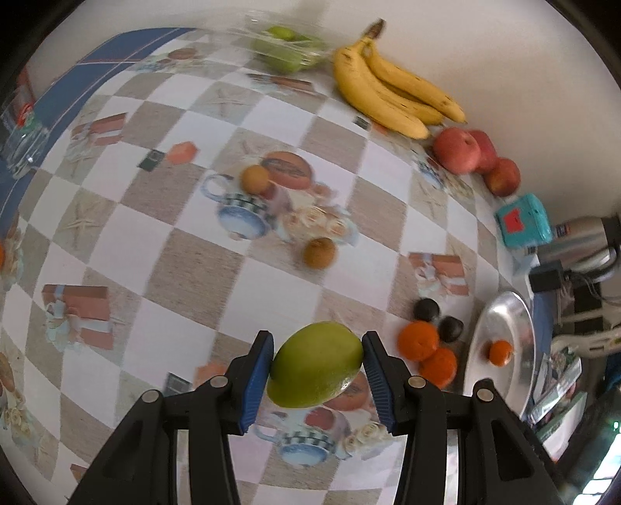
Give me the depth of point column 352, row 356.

About 0.108 m.

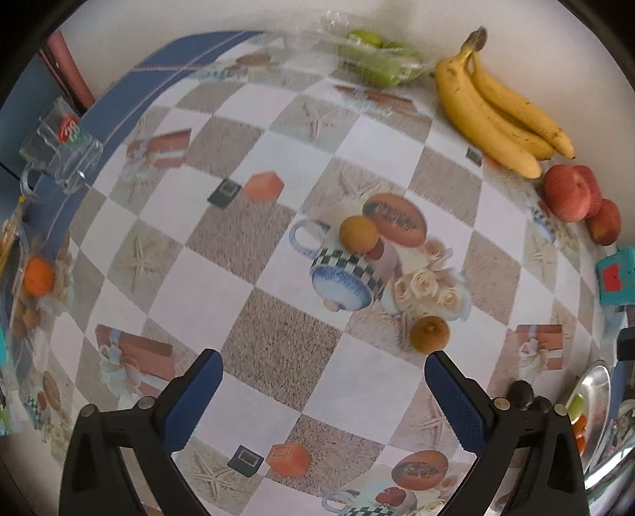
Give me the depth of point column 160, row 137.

About 0.185 m.

